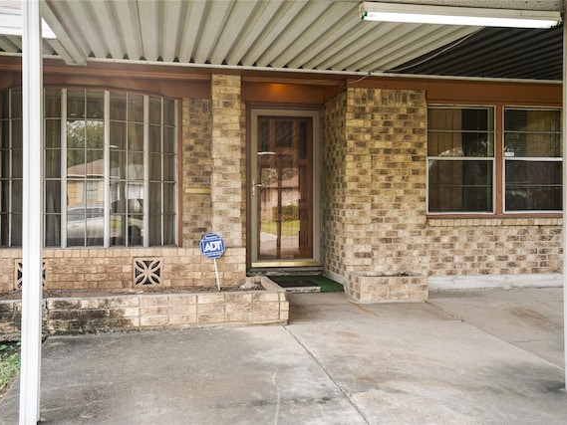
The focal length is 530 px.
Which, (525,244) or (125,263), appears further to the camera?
(525,244)

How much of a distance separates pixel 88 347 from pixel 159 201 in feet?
9.87

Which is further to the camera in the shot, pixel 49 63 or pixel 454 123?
pixel 454 123

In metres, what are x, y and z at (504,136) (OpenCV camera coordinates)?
(3.62, -1.24, 8.67)

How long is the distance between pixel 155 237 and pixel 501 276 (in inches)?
215

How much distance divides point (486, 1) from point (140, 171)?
507 centimetres

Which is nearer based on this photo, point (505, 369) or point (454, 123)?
point (505, 369)

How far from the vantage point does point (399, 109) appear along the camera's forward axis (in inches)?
322

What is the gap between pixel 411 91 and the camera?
27.0 feet

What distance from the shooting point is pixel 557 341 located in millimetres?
5771

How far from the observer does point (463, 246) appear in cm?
842

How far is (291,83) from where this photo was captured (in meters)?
8.05

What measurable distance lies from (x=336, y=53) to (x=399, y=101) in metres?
1.93

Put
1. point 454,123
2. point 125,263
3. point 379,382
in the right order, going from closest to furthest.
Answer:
point 379,382, point 125,263, point 454,123

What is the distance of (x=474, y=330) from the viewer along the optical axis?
243 inches

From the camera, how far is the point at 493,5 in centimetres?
468

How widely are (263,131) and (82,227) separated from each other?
3.36m

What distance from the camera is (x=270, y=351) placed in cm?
525

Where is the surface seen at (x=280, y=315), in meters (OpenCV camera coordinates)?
(-0.03, 1.20, 6.24)

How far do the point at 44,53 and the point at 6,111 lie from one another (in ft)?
4.37

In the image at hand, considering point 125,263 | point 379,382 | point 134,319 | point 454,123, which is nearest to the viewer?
point 379,382

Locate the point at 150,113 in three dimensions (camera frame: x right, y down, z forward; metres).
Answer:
(-1.93, -1.44, 7.82)

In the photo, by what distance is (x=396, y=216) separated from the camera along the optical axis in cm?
820
